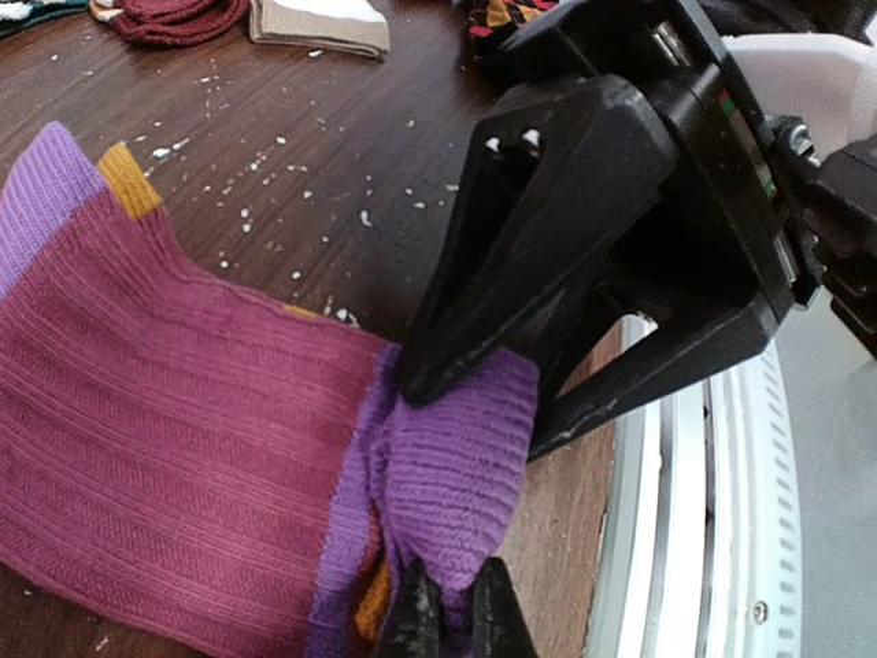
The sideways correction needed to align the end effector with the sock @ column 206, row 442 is 5.3 cm left.
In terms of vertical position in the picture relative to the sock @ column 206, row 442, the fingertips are further down.
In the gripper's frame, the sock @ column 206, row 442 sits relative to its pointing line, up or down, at 3.1 cm up.
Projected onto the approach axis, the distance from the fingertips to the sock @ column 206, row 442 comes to 0.7 cm.
